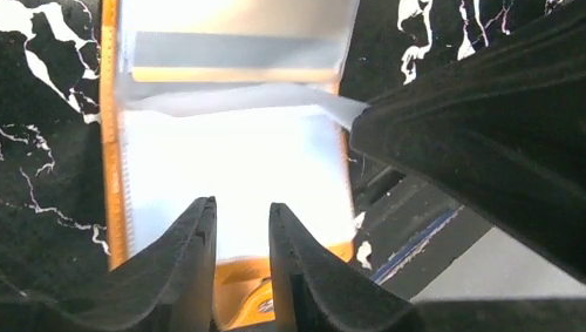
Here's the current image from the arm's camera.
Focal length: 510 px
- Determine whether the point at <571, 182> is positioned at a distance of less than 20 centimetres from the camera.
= yes
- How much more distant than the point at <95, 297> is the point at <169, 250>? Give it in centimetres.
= 2.4
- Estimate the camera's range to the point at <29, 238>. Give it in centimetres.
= 18.9
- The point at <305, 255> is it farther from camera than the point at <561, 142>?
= no
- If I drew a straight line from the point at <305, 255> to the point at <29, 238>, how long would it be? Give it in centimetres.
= 13.9
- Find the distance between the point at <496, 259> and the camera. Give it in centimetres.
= 44.1
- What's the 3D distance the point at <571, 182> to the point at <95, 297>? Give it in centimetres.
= 11.1
